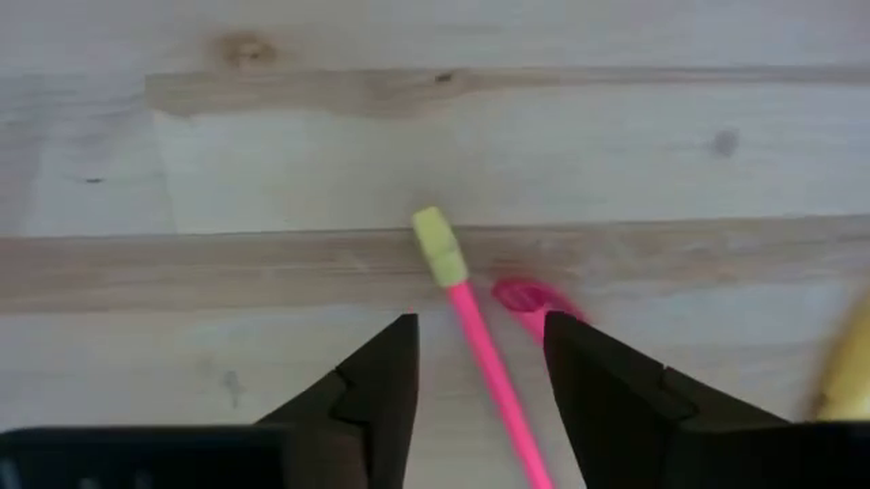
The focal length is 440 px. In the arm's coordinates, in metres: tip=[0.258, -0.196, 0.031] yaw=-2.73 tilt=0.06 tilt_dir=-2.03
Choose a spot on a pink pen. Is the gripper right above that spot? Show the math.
Pink pen: at (437, 238)
Going straight down, the gripper lands at: (467, 280)
Gap right in the picture ≈ -0.010 m
Gap up in the picture ≈ 0.013 m
Picture right, in the arm's axes = (cos(yaw), sin(yaw)) = (cos(-2.73), sin(-2.73)) = (-0.916, -0.400)
Picture up, in the arm's axes = (-sin(yaw), cos(yaw)) = (0.400, -0.916)
Move = gap right × picture right + gap up × picture up = -0.010 × (-0.916, -0.400) + 0.013 × (0.400, -0.916) = (0.014, -0.008) m
Target = tip + move = (0.258, -0.196) + (0.014, -0.008) = (0.272, -0.204) m
Distance to move = √(0.014² + (-0.008)²) = 0.016 m
Lined up (within 0.02 m)? 0.016 < 0.02, so yes
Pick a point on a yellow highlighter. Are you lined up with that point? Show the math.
Yellow highlighter: at (847, 378)
Going straight down, the gripper lands at: (467, 280)
Gap right in the picture ≈ 0.137 m
Gap up in the picture ≈ -0.040 m
Picture right, in the arm's axes = (cos(yaw), sin(yaw)) = (cos(-2.73), sin(-2.73)) = (-0.916, -0.400)
Picture up, in the arm's axes = (-sin(yaw), cos(yaw)) = (0.400, -0.916)
Move = gap right × picture right + gap up × picture up = 0.137 × (-0.916, -0.400) + (-0.040) × (0.400, -0.916) = (-0.141, -0.018) m
Target = tip + move = (0.258, -0.196) + (-0.141, -0.018) = (0.117, -0.214) m
Distance to move = √((-0.141)² + (-0.018)²) = 0.142 m
Lined up (within 0.02 m)? 0.142 ≥ 0.02, so no
